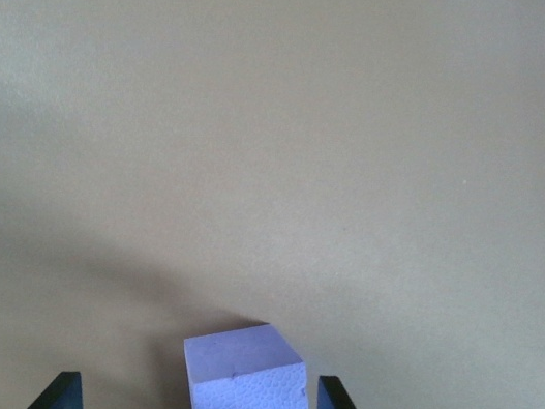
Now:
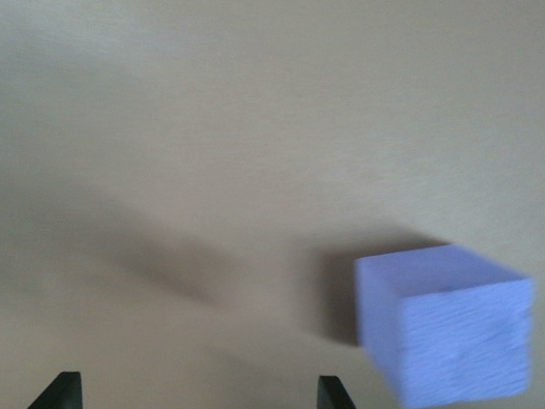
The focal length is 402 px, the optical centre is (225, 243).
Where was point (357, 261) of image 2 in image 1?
[184, 342]
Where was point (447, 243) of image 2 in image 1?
[263, 323]
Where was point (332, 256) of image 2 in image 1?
[160, 337]
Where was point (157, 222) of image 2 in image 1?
out of view
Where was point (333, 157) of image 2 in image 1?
[156, 249]
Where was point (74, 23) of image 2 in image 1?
out of view
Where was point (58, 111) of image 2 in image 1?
out of view
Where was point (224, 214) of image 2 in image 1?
[55, 301]
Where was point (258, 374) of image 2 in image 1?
out of view
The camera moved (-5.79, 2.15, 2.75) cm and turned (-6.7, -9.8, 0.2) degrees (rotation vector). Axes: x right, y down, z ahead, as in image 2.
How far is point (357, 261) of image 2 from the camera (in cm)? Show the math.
Match in image 1: (184, 342)
Lens distortion: small
Without the rotation = (184, 342) rotated by (6.7, 9.8, -0.2) degrees = (253, 293)
Disparity in x = 253 - 357 = -104 px
Pixels from centre = 253 - 225 = 28 px
Depth = (focal length * move right - pixels from centre * move ahead) / disparity = (402 * (-5.79) - 28 * 2.75) / (-104) = (-2327.58 - 77) / (-104) = -2404.58 / (-104) = 23.1 cm
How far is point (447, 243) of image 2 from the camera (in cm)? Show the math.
Match in image 1: (263, 323)
Lens distortion: small
Without the rotation = (263, 323) rotated by (6.7, 9.8, -0.2) degrees = (333, 276)
Disparity in x = 333 - 447 = -114 px
Pixels from centre = 333 - 225 = 108 px
Depth = (focal length * move right - pixels from centre * move ahead) / disparity = (402 * (-5.79) - 108 * 2.75) / (-114) = (-2327.58 - 297) / (-114) = -2624.58 / (-114) = 23.0 cm
